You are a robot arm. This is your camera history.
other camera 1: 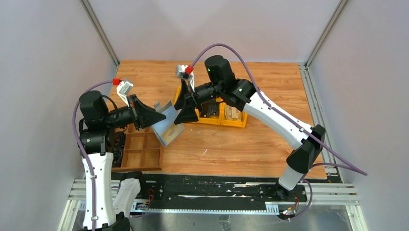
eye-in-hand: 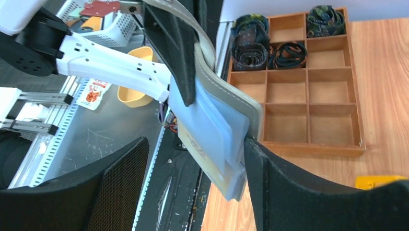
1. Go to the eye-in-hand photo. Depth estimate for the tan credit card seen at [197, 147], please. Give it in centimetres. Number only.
16.5
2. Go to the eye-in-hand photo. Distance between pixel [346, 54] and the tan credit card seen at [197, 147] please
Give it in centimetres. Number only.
47.0
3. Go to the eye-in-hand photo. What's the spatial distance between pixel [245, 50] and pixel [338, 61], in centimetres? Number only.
21.0
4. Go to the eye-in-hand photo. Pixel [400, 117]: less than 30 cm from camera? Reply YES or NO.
NO
